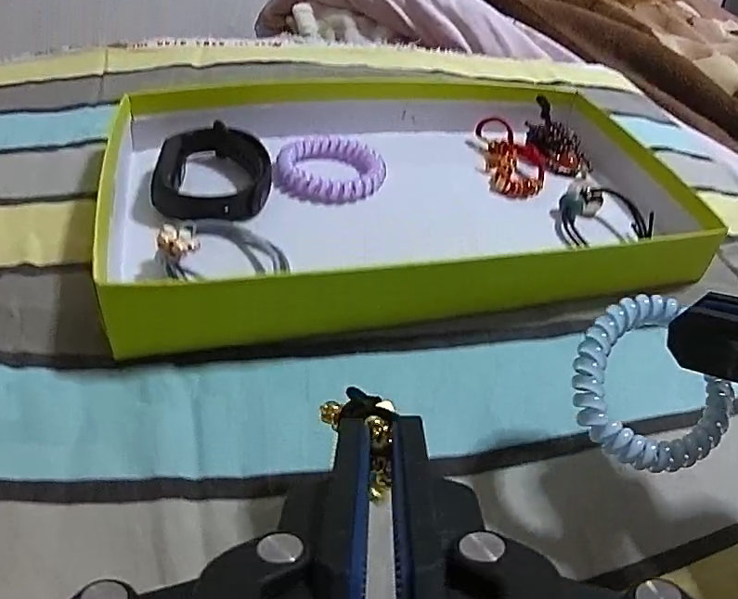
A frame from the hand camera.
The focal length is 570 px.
The camera sees the point at [228, 535] at a depth of 0.146 m.
From where the picture was taken, the point at [330, 75] is about 0.370 m away.
The point at [433, 312] lies at roughly 0.209 m from the camera.
From the viewpoint of this photo, the point at [185, 378] is 0.182 m away.
The depth of the point at [681, 387] is 0.208 m.
A string stretched from the point at [681, 387] to the point at [228, 535] would measure 0.180 m.
